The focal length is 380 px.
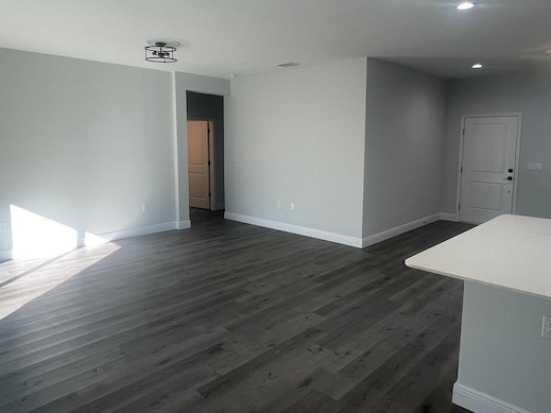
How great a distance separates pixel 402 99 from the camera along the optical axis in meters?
5.77

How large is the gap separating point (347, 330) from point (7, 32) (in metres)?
4.42

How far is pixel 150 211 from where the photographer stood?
6.19 m

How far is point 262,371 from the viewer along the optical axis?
8.27ft

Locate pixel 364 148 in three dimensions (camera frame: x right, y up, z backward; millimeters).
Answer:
(1222, 804, -5105)

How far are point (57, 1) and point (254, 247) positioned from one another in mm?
3623

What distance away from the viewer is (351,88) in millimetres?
5131

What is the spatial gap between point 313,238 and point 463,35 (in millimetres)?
3355

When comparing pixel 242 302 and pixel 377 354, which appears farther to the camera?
pixel 242 302

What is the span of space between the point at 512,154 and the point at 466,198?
1086 mm

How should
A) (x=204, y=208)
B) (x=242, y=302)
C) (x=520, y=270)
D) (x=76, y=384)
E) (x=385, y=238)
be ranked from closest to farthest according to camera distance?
(x=520, y=270) < (x=76, y=384) < (x=242, y=302) < (x=385, y=238) < (x=204, y=208)

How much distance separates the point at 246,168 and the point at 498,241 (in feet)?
16.5

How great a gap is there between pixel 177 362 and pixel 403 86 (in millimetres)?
5053

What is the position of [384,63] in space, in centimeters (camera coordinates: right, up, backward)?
(156, 205, -525)

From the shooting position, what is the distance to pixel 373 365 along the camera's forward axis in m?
2.57

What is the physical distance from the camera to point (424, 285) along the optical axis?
4.00m

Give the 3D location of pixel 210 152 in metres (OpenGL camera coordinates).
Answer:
(-1.43, 1.20, -8.23)

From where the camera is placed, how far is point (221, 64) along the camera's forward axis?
213 inches

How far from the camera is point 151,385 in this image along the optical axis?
2367mm

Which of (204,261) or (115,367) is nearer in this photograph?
(115,367)

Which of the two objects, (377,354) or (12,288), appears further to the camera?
(12,288)

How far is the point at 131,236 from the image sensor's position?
597 cm

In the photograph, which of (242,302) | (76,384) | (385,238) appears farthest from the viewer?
(385,238)
